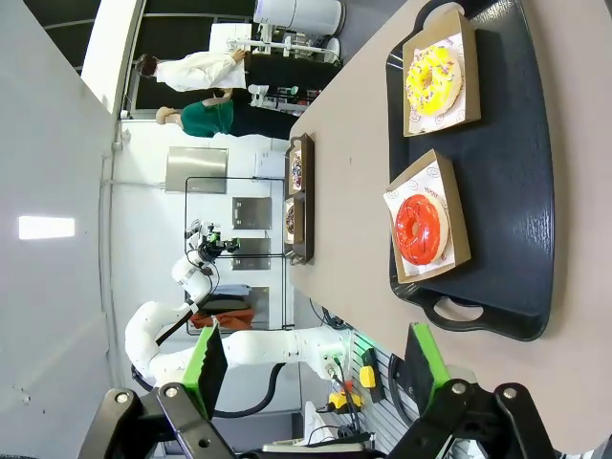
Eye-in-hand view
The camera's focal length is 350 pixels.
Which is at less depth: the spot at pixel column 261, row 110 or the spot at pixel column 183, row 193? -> spot at pixel column 261, row 110
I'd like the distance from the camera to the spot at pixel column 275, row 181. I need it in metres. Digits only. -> 4.55
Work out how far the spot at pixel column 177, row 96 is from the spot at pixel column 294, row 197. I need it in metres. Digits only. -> 4.16
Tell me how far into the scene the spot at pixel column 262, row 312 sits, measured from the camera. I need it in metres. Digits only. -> 4.42
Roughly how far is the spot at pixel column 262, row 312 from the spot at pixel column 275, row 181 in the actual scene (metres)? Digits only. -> 1.73
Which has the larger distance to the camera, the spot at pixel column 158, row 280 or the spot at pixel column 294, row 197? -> spot at pixel column 158, row 280
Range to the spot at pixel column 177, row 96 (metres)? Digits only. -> 4.32
